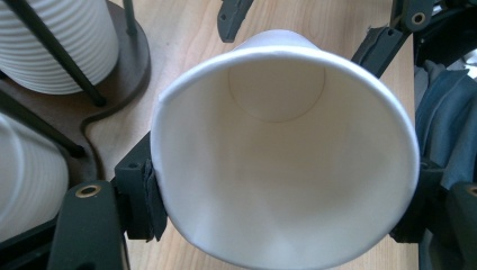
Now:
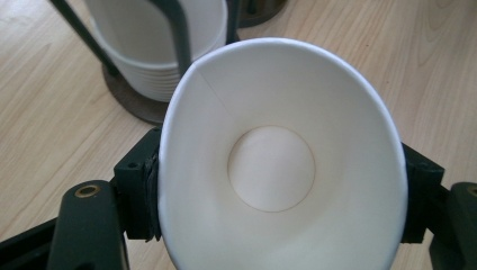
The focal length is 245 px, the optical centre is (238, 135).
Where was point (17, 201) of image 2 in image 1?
out of view
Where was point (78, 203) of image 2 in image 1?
on the gripper
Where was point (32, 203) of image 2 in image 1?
out of view
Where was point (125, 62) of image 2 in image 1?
out of view
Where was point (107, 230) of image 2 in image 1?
on the gripper
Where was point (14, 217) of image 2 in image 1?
out of view
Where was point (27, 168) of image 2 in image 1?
out of view
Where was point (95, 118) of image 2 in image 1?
out of view
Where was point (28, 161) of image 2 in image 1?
out of view
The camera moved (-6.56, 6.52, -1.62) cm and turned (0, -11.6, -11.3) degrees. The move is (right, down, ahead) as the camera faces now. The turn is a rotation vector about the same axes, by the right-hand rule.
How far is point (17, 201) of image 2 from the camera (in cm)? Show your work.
Match in image 1: out of view, so can't triangulate
Estimated depth ≈ 16.2 cm
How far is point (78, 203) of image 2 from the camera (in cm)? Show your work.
Match in image 1: it moves with the camera, so can't triangulate
Estimated depth ≈ 6.0 cm
